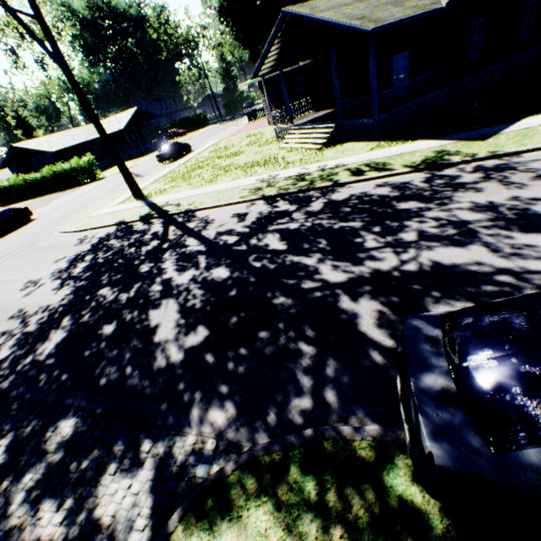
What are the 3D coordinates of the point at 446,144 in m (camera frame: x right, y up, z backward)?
(6.90, 4.95, -10.59)

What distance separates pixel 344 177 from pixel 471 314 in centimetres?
891

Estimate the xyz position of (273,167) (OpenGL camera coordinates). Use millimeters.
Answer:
(167, 5793, -15258)

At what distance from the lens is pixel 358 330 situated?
15.5ft

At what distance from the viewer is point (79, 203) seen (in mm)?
23656

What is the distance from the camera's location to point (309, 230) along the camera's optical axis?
8.15 m

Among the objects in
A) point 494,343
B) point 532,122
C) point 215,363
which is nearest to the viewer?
point 494,343

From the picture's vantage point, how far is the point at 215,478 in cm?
337

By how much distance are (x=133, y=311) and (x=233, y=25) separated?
108 feet

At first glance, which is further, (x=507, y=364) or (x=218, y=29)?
(x=218, y=29)

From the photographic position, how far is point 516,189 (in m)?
6.88

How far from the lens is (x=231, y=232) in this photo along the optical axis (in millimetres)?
9594

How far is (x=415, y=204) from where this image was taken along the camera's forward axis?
25.1 ft

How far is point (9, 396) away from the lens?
18.8ft

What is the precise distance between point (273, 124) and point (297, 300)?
19.4 m

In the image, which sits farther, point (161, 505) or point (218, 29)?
point (218, 29)

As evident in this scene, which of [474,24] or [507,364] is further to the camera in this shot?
[474,24]

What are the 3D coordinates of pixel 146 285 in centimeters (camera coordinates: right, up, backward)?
(-373, -45, -815)

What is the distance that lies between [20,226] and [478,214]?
30.6 metres

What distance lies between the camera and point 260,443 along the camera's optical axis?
356 centimetres

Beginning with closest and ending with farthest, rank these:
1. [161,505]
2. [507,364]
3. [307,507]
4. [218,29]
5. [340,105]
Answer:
[507,364], [307,507], [161,505], [340,105], [218,29]

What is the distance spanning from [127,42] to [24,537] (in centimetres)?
10707

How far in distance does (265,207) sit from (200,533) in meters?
9.46
